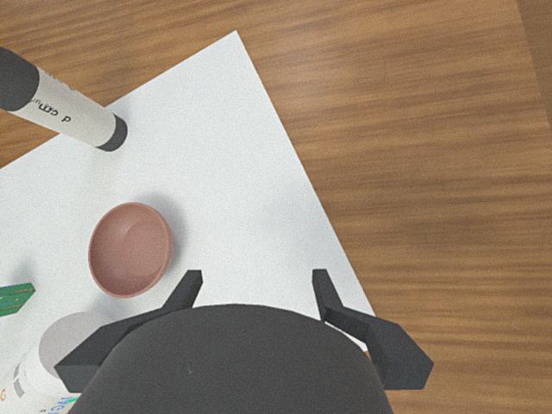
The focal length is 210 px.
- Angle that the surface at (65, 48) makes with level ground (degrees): 0°
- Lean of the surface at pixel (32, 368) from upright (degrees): 84°
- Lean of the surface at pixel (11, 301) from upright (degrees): 0°
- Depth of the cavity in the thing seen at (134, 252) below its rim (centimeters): 2.0 centimeters
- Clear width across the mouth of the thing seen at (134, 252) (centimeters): 8.1 centimeters
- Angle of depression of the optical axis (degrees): 76°
